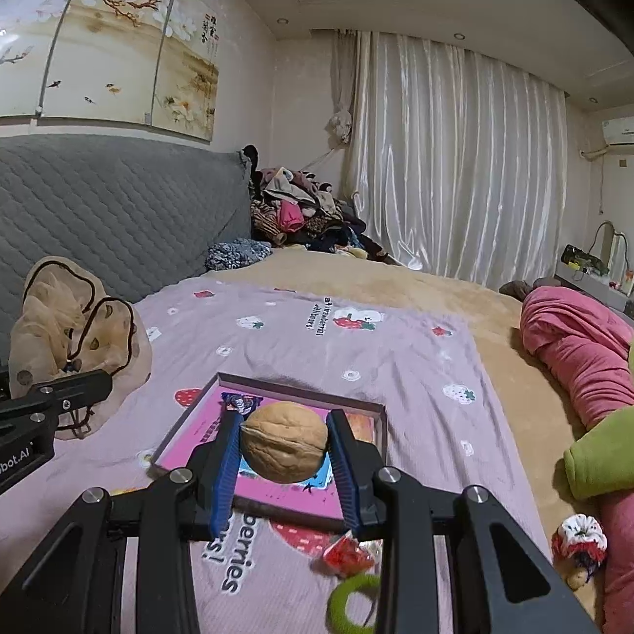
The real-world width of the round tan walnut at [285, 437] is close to 0.03 m.
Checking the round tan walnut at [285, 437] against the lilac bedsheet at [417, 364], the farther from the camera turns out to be the lilac bedsheet.
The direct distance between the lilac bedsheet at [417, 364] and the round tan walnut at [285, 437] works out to 0.60 m.
